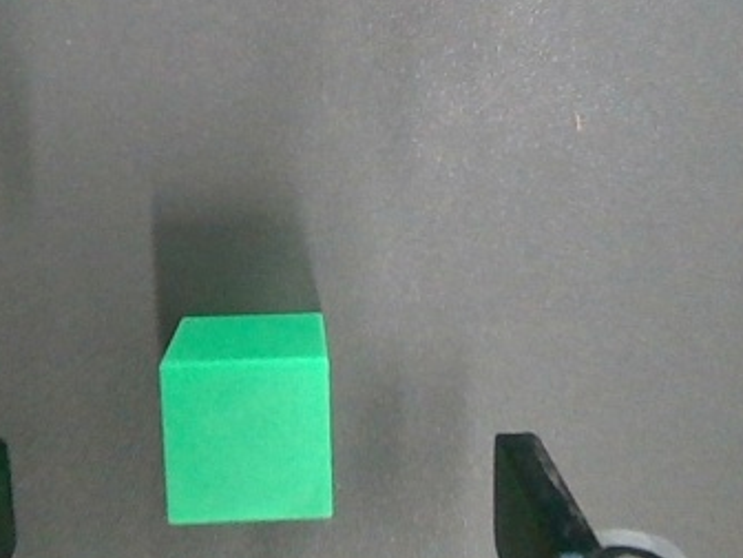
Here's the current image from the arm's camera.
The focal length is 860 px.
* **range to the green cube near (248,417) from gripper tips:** 1.6 centimeters
